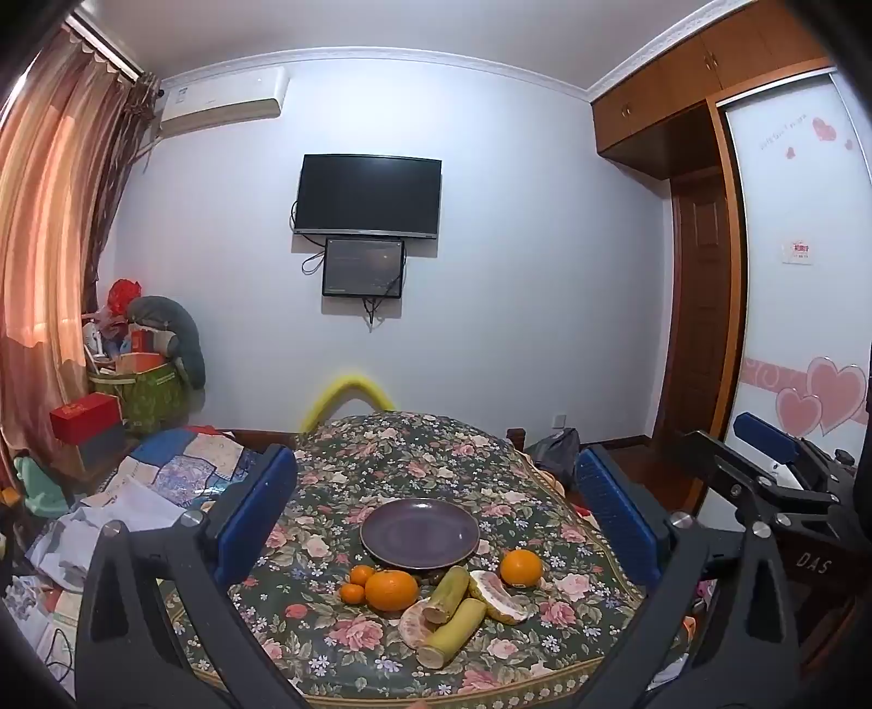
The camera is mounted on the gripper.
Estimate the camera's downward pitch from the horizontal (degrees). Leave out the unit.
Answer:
8
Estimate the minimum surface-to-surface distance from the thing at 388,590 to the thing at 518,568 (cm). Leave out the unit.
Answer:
12.4
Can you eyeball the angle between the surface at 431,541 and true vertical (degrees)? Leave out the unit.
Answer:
85
